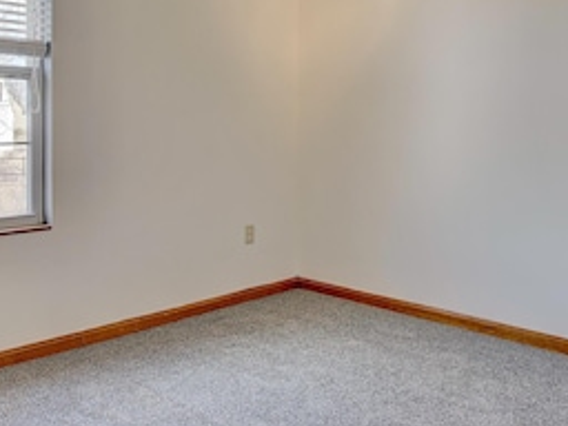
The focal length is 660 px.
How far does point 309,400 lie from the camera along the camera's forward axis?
2687mm

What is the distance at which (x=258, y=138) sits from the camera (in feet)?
13.3

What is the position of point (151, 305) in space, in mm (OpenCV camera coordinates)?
(-710, 475, 3572)

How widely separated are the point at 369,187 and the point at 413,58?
802 mm

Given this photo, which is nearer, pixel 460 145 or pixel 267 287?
pixel 460 145

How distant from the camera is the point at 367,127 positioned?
392cm

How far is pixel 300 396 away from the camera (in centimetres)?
273

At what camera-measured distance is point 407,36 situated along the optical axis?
12.0ft

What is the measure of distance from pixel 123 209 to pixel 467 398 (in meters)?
1.81

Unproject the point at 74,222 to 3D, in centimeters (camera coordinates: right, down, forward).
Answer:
(-101, 4, 314)

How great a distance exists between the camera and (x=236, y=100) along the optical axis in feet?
12.7

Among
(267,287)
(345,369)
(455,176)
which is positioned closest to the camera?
(345,369)

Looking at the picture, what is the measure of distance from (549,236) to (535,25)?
102cm

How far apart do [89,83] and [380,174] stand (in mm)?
1746

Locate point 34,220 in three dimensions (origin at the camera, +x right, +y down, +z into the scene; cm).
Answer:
(-116, 3, 304)

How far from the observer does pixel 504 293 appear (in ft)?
11.4

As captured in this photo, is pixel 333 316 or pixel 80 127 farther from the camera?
pixel 333 316

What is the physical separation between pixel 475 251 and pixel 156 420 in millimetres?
1892

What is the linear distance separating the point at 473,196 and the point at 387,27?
108cm

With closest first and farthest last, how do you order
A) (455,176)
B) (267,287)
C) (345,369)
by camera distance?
(345,369), (455,176), (267,287)

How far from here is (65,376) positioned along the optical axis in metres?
2.86

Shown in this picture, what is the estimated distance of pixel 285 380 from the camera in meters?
2.88

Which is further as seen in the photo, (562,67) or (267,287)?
(267,287)
